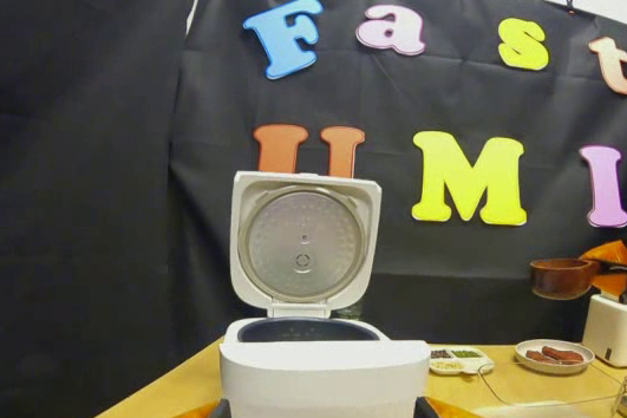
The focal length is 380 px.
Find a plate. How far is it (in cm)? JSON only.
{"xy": [533, 344], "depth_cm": 79.3}
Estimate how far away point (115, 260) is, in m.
0.831
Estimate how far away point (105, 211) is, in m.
0.797
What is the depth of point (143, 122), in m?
0.877
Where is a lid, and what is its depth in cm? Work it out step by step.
Pixel: (302, 214)
Endpoints: (229, 240), (373, 250)
Apparent size = √((373 − 229)² + (250 − 240)²) = 144 px
Actual size ≈ 22.1 cm
Distance = focal length × actual size ÷ apparent size = 380 × 22.1 ÷ 144 = 58.3 cm
